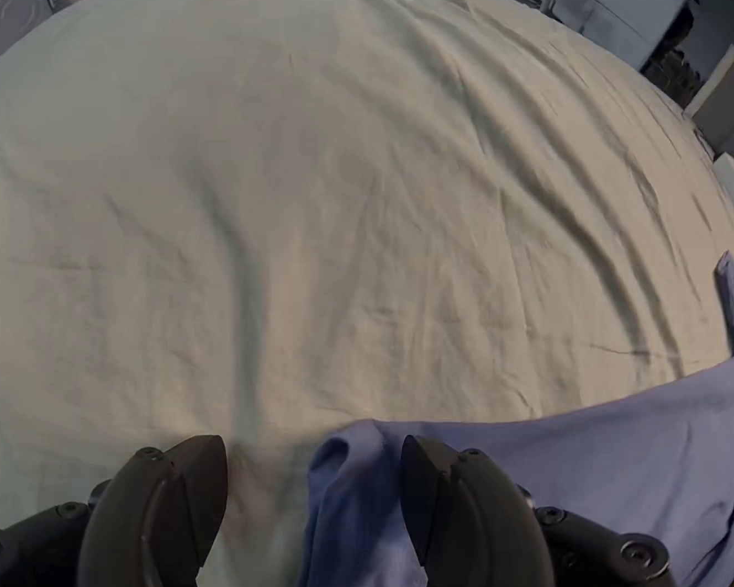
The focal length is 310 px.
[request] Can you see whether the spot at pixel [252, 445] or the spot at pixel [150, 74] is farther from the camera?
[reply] Measured from the camera, the farther of the spot at pixel [252, 445] and the spot at pixel [150, 74] is the spot at pixel [150, 74].
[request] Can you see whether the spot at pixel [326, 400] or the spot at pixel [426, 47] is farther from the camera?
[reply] Measured from the camera, the farther of the spot at pixel [326, 400] and the spot at pixel [426, 47] is the spot at pixel [426, 47].
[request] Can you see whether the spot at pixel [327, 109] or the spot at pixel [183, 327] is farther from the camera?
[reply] Measured from the camera, the farther of the spot at pixel [327, 109] and the spot at pixel [183, 327] is the spot at pixel [327, 109].
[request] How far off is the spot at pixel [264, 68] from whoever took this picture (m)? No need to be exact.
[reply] The range from the camera to the spot at pixel [264, 68] is 0.16 m.
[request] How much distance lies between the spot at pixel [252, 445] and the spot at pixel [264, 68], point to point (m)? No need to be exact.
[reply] From the spot at pixel [252, 445] to the spot at pixel [264, 68] it is 0.22 m.
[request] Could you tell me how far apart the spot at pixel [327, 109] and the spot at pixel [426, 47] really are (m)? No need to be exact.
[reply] The actual distance between the spot at pixel [327, 109] and the spot at pixel [426, 47] is close to 0.14 m.
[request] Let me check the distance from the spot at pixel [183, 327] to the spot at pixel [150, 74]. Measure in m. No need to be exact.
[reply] The 3D distance between the spot at pixel [183, 327] and the spot at pixel [150, 74] comes to 0.20 m.
